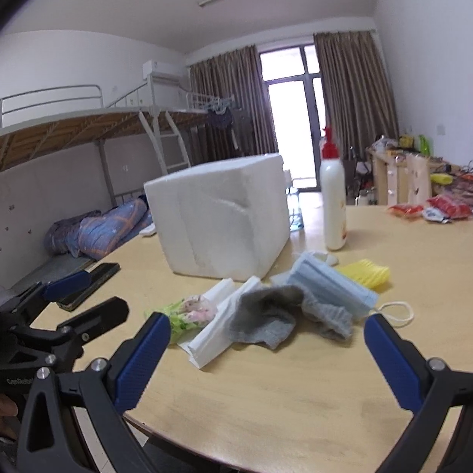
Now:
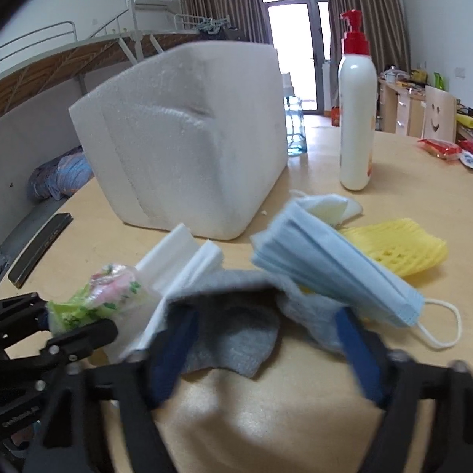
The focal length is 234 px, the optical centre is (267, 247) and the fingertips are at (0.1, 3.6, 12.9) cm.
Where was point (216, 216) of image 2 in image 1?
[249, 266]
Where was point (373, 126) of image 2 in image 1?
[342, 206]
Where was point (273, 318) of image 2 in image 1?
[292, 320]
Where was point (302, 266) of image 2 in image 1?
[310, 283]
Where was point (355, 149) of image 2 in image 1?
[332, 223]
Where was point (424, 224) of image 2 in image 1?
[377, 261]
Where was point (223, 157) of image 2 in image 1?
[254, 231]
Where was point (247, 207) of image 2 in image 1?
[267, 262]
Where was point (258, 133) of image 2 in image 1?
[272, 216]
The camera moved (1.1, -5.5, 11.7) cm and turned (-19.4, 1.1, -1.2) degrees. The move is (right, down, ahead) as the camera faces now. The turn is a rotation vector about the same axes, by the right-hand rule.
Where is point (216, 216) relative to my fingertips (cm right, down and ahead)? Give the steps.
Same point in image 1: (249, 266)
Lens distortion: small
With the camera's turn undone = (249, 266) rotated by (19.4, -1.1, 1.2) degrees = (244, 185)
Parallax in y = 185 - 216 = -31 px
Pixels from centre = 185 - 247 = -62 px
Depth = (focal length · move down - pixels from centre · move ahead) / parallax = (234 · (-5.5) - (-62) · 11.7) / (-31) = (-1287 - (-725.4)) / (-31) = -561.6 / (-31) = 18.1 cm
Right of the camera = (x - centre x) · depth / focal length = (216 - 267) · 18.1 / 234 = -3.9 cm
Down from the camera = (y - centre y) · depth / focal length = (216 - 247) · 18.1 / 234 = -2.4 cm
From the fingertips = (right, down, depth) - fingertips = (-3.9, -2.4, 18.1) - (0.1, 3.6, 12.9) = (-4.0, -6.0, 5.2) cm
If I closed now, would that point be between the fingertips? no
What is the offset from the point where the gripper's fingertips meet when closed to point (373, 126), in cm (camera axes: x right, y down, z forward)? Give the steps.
Same point in image 1: (342, 206)
Lens distortion: too large to triangulate
Depth ≈ 18.6 cm
Right of the camera ≈ 10.2 cm
Down from the camera ≈ -11.6 cm
From the fingertips = (right, down, depth) - fingertips = (10.2, -11.6, 18.6) - (0.1, 3.6, 12.9) = (10.1, -15.2, 5.7) cm
If I closed now, would that point be between the fingertips? no
